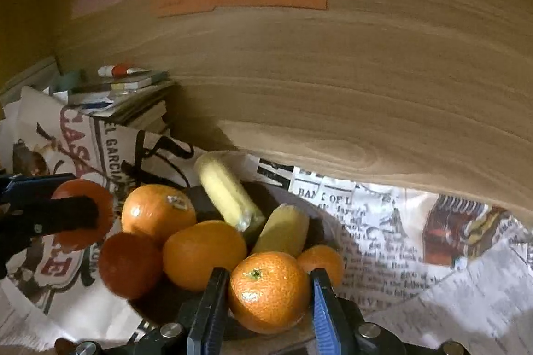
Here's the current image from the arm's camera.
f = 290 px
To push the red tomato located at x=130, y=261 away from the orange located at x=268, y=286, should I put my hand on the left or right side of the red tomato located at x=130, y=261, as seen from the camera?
right
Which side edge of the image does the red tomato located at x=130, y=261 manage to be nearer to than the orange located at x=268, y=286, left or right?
left
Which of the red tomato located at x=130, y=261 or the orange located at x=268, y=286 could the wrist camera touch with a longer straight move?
the red tomato
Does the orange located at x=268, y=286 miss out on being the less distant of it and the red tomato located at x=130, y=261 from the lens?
no
